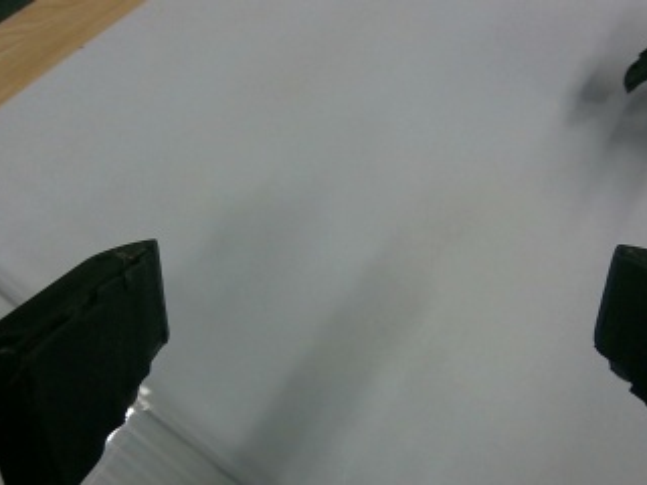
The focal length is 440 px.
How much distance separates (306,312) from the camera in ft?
0.809

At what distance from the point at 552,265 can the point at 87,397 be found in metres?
0.265

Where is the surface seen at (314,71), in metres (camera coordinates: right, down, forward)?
(-0.006, -0.127, 0.326)

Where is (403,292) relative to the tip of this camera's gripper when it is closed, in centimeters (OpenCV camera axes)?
(3.3, 2.1, 14.1)

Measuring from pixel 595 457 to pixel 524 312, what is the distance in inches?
3.16

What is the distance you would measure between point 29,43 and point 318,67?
0.222m

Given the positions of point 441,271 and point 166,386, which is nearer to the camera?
point 166,386

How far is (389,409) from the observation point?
0.739 ft

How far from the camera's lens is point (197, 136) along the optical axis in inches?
11.64

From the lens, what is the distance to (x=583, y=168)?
11.70 inches

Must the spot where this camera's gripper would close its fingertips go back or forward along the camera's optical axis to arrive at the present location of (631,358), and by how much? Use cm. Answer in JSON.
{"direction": "back", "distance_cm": 3.5}

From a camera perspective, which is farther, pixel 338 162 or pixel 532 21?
pixel 532 21

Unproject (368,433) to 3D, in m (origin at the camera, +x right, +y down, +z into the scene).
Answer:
(0.023, 0.096, 0.220)

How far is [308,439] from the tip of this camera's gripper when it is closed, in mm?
140

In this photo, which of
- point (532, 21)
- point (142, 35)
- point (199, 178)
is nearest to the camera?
point (199, 178)

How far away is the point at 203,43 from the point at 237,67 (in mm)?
36

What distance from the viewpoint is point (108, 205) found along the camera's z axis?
0.271m

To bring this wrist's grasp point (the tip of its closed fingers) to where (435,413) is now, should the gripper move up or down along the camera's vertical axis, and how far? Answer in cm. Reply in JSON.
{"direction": "down", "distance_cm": 8.1}

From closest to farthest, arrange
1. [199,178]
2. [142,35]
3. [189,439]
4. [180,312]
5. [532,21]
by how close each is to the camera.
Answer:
[189,439]
[180,312]
[199,178]
[142,35]
[532,21]

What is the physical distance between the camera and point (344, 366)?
0.768ft

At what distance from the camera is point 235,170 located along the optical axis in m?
0.286

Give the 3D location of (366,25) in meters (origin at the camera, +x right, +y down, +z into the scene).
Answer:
(0.035, -0.175, 0.352)

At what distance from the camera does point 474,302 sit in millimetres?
252

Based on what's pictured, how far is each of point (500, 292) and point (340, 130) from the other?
5.89 inches

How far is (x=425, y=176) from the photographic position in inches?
11.40

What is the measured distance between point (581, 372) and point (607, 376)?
0.015 meters
